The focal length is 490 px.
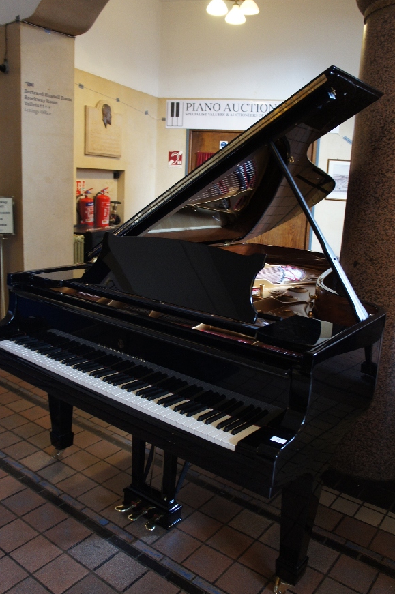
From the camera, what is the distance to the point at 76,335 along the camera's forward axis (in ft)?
6.79

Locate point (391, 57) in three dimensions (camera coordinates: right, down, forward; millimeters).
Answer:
(880, -1088, 2246)

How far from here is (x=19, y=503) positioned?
2.27m

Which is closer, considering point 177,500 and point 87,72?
point 177,500

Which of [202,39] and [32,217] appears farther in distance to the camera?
[202,39]

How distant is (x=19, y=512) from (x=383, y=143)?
7.79 feet

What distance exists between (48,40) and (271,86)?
4.04 metres

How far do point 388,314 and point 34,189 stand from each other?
3017mm

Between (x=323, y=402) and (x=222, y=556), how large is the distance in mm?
917

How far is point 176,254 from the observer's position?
1996mm

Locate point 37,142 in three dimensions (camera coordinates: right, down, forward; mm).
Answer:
(-1309, -1264, 4057)

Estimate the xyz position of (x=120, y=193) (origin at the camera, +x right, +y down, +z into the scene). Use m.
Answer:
(-1.10, -1.47, 7.03)

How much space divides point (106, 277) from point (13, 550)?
3.86 ft

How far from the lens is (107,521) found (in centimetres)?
217

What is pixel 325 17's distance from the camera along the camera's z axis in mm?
6764

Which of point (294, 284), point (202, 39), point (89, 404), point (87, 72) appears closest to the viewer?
point (89, 404)

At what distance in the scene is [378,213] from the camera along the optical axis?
7.81 feet

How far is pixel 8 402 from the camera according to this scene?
328 cm

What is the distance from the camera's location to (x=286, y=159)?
209 centimetres

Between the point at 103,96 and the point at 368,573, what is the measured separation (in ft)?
19.3

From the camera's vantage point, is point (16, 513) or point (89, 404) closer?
point (89, 404)

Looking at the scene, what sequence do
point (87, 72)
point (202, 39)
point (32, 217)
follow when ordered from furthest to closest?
point (202, 39) > point (87, 72) > point (32, 217)

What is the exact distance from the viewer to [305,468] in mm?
1569
